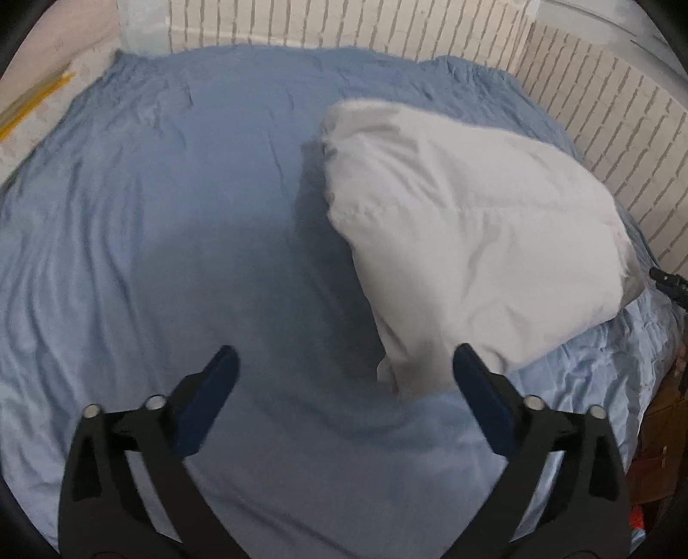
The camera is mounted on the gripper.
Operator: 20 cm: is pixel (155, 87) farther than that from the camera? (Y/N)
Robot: Y.
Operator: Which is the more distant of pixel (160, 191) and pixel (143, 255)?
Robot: pixel (160, 191)
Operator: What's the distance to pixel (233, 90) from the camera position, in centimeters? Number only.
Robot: 44.8
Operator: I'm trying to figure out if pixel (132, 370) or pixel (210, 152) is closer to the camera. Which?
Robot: pixel (132, 370)
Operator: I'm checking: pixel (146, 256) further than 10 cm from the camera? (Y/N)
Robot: Y.
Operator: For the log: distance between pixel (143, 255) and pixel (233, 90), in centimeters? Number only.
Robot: 46.4
